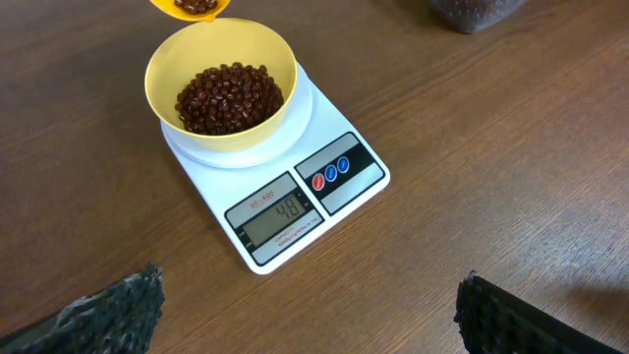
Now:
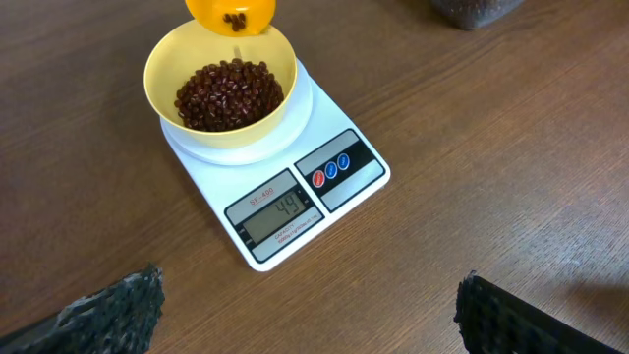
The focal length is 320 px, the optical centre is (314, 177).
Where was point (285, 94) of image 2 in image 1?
[285, 98]
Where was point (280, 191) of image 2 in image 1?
[280, 194]
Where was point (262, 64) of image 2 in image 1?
[262, 68]
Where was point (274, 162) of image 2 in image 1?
[274, 165]
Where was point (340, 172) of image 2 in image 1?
[340, 175]
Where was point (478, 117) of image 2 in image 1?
[477, 120]
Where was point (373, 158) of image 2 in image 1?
[373, 161]
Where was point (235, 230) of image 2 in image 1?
[235, 233]
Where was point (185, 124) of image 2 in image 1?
[185, 127]
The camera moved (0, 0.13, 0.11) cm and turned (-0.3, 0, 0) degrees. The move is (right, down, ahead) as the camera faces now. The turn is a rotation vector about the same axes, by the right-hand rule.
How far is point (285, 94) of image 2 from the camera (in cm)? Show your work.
Match in image 1: (285, 98)
Lens distortion: small
Without the rotation = (285, 98) rotated by (0.3, 0, 0) degrees = (285, 96)
Shift in y = 96 - 94 = 2 px, too small to triangulate
Depth ~ 28.3 cm
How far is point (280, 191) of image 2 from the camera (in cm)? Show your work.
Match in image 1: (280, 194)
Lens distortion: small
Without the rotation = (280, 194) rotated by (0.3, 0, 0) degrees = (280, 192)
Shift in y = 192 - 191 = 1 px, too small to triangulate
Depth ~ 28.1 cm
